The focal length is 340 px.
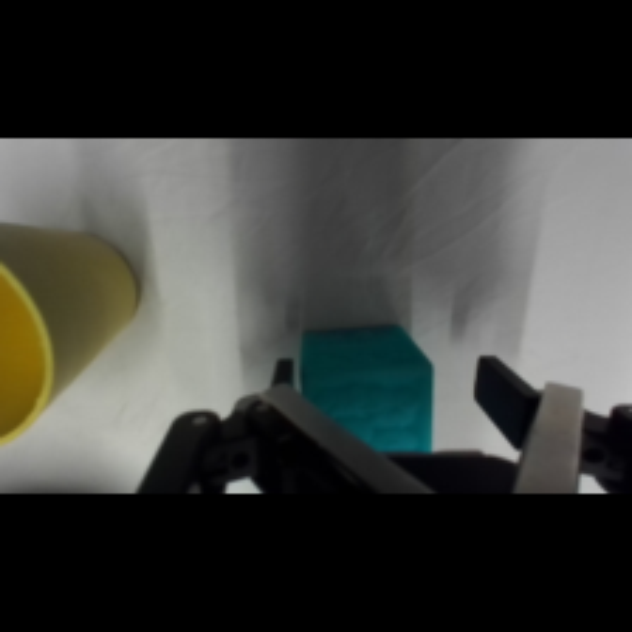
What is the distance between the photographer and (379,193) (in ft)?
0.55

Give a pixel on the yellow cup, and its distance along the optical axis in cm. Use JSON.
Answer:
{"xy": [49, 325], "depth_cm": 10.4}

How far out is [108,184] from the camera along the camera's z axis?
164 millimetres

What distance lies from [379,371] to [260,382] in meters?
0.08

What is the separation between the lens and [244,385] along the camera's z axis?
0.633ft

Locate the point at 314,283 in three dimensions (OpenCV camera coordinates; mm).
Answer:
(-1, -19, 178)

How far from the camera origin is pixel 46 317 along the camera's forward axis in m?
0.10

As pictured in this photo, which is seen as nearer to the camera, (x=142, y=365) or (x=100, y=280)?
(x=100, y=280)

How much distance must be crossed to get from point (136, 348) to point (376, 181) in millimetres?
153

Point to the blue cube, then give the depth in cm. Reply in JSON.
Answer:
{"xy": [365, 385], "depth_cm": 14.1}

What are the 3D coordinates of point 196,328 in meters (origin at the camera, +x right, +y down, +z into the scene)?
(-0.065, 0.005, 0.184)

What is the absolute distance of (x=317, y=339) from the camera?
0.17 m

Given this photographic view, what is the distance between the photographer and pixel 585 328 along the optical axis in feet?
0.61

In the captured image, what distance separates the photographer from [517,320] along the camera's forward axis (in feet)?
0.61

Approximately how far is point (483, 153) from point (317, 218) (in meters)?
0.09

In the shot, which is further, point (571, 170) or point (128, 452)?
point (128, 452)

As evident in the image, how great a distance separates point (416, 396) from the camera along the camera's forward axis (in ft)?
0.47

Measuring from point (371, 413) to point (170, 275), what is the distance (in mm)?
121

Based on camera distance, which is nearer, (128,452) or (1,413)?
(1,413)
